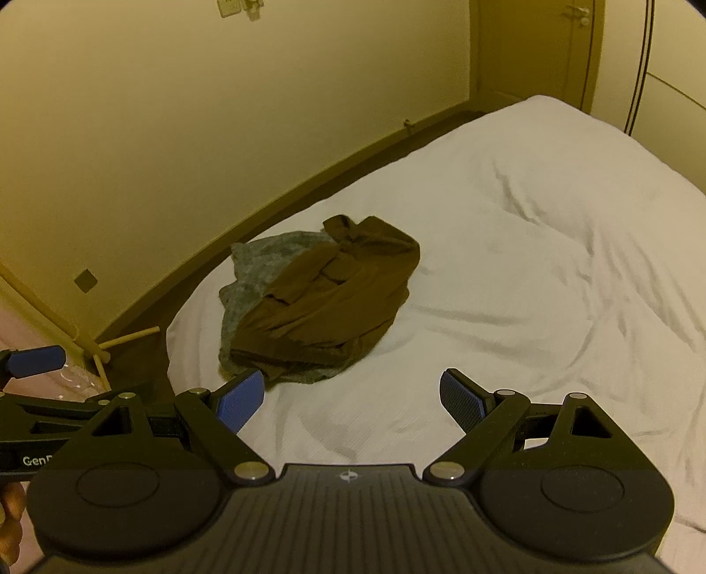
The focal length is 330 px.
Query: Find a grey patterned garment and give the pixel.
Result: (260, 264)
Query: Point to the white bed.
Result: (529, 247)
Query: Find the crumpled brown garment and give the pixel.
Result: (328, 300)
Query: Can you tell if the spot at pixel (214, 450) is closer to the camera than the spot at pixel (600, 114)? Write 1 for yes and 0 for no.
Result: 1
